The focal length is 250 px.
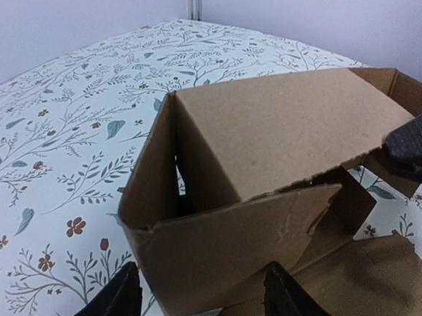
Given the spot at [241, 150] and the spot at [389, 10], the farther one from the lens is the spot at [389, 10].
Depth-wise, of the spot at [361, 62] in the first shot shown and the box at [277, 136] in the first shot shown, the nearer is the box at [277, 136] in the first shot shown.
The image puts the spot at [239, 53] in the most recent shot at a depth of 42.0 cm.
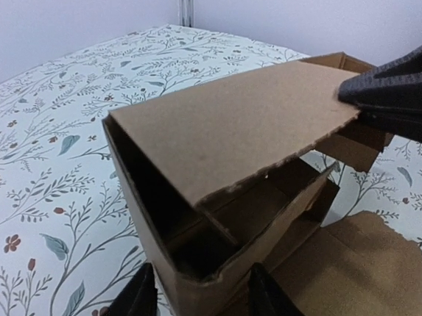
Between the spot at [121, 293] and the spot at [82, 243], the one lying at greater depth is the spot at [82, 243].
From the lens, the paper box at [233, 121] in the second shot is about 7.2 cm away.
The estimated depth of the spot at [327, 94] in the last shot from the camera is 8.6 cm.
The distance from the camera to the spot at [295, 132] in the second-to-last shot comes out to 8.2 cm.
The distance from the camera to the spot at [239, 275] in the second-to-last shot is 9.3 cm.
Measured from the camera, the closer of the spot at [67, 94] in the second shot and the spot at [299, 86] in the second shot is the spot at [299, 86] in the second shot.
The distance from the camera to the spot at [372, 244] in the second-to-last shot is 15.0 cm.
